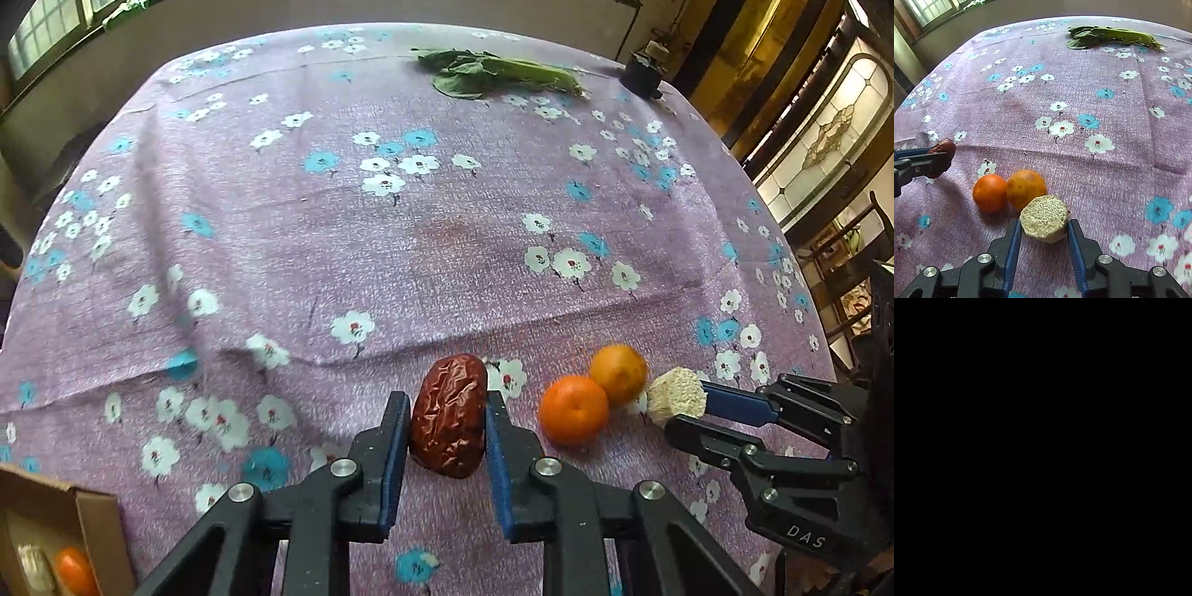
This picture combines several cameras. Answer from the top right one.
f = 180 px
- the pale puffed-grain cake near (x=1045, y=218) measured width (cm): 3.2
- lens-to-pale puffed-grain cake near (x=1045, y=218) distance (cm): 11.6
